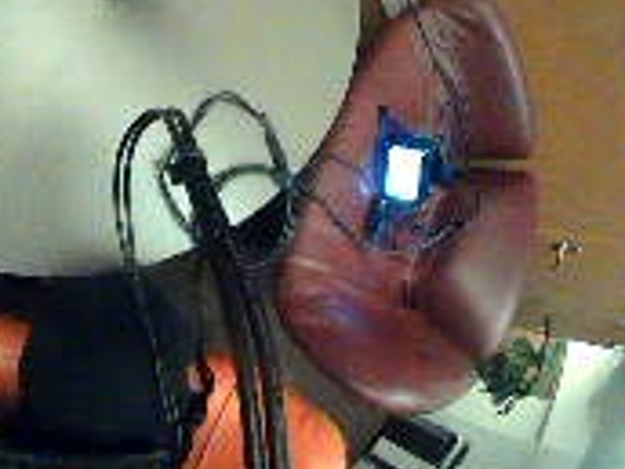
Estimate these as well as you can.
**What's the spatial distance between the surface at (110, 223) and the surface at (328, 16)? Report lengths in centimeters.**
46.4

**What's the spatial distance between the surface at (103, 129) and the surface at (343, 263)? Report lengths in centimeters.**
40.6

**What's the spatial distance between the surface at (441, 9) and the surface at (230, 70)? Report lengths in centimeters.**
56.1

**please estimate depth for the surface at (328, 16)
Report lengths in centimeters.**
37.7

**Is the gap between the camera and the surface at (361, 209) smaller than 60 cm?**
yes

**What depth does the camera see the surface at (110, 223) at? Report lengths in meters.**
0.250

